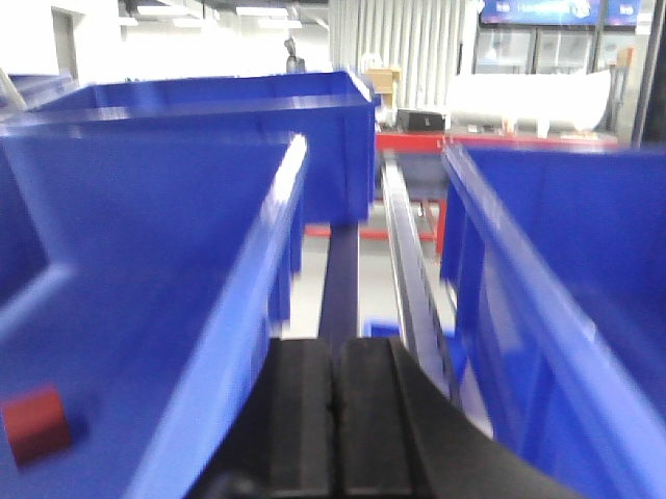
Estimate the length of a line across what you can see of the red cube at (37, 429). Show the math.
Actual span: about 4.5 cm
Edge pixels: (26, 395), (46, 456)
Apparent span = sqrt((46 - 26)^2 + (456 - 395)^2) = 64 px
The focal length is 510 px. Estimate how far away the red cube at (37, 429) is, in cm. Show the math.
Distance from the camera = focal length * actual span / apparent span = 510 * 4.5 / 64 = 35.9 cm
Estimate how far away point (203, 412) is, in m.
0.19
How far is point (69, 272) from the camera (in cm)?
61.1
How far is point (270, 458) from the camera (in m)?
0.07
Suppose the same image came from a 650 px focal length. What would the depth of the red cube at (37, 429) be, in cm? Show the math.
Distance from the camera = focal length * actual span / apparent span = 650 * 4.5 / 64 = 45.7 cm
